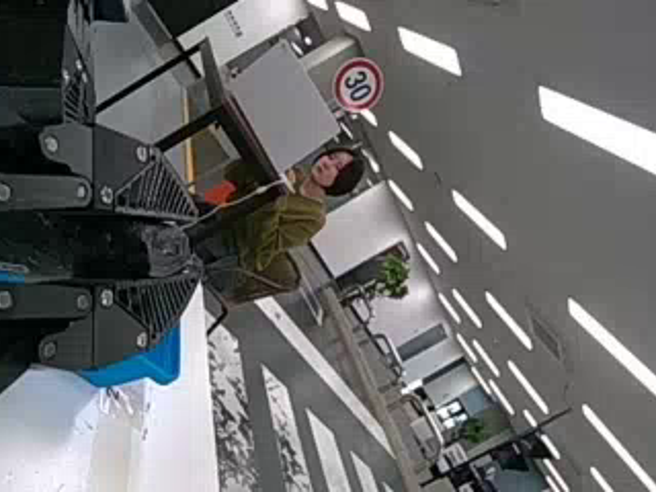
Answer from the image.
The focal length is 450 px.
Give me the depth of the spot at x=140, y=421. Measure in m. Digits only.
0.493
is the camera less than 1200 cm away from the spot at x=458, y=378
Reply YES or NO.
YES
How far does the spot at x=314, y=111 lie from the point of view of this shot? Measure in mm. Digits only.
1356
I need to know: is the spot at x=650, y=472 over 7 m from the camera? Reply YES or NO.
NO
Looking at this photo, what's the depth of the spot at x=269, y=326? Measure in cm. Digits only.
406.2
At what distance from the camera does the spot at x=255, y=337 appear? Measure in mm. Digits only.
3512
